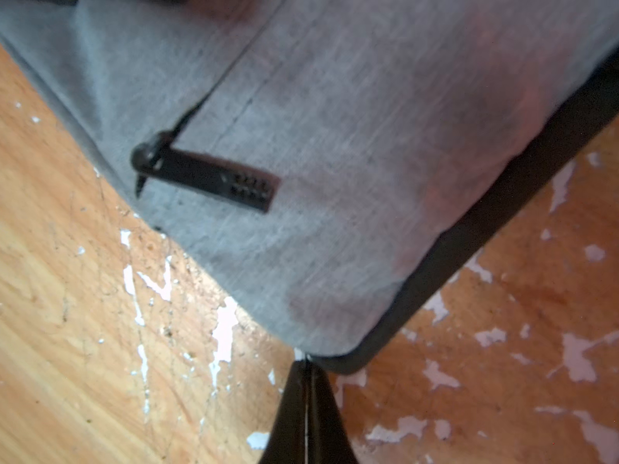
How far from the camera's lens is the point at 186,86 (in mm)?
72

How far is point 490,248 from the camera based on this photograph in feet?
0.303

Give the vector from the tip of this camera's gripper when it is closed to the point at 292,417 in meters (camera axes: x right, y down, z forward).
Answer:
(-0.005, -0.004, -0.027)

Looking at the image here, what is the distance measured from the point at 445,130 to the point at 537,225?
2.00 inches

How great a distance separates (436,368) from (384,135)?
3.12 inches

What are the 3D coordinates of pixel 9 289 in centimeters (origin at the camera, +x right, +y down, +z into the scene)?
(-13.0, 2.3, 11.2)

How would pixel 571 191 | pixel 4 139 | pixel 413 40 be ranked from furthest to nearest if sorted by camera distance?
pixel 4 139
pixel 571 191
pixel 413 40

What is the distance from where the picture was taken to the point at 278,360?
100mm

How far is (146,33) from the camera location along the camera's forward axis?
71 mm

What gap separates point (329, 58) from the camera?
6.9 centimetres

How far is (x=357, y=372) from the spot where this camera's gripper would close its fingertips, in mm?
18

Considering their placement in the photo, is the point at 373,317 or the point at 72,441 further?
the point at 72,441

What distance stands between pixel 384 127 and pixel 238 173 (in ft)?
0.141

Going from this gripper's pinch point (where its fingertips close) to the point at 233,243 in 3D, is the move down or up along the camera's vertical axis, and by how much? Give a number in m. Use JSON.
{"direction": "up", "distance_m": 0.046}

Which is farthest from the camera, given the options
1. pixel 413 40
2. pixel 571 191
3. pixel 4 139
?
pixel 4 139

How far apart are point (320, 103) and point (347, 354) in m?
0.076

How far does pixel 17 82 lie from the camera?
107 mm

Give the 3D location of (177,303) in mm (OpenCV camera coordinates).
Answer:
(-53, 27, 104)

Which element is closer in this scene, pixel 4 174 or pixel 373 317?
pixel 373 317

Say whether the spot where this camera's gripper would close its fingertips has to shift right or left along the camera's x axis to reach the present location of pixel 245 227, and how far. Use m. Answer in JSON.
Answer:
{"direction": "left", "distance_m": 0.021}

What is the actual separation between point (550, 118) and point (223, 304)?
0.124 m

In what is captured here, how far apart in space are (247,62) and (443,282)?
86 mm

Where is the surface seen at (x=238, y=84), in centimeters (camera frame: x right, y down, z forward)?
(-2.0, -3.8, 7.1)

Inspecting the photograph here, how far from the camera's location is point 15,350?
4.45 inches

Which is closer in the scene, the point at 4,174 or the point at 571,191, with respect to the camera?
the point at 571,191

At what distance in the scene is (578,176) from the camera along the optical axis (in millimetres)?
89

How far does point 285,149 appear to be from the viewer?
0.239 feet
